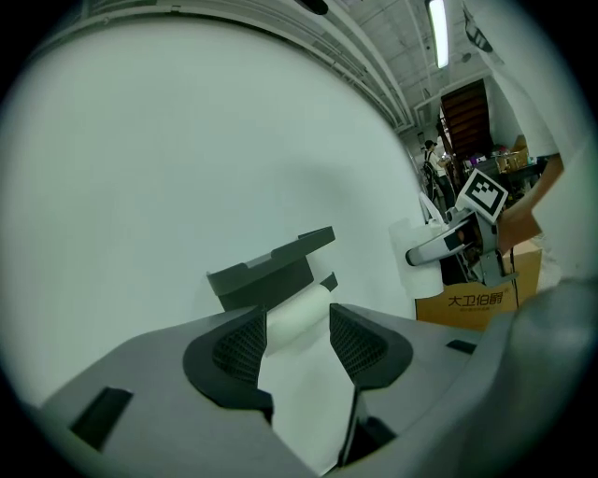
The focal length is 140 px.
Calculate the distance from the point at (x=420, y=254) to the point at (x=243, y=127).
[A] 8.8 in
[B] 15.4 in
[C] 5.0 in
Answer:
B
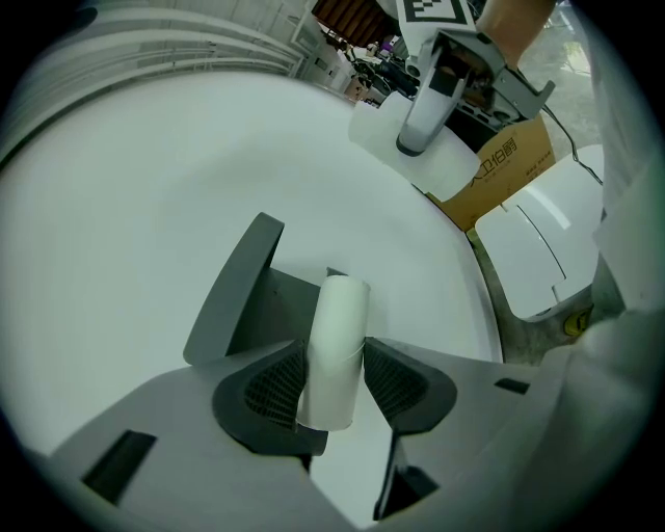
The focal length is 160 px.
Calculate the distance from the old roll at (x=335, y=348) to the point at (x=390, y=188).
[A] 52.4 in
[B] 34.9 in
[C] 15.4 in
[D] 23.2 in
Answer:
D
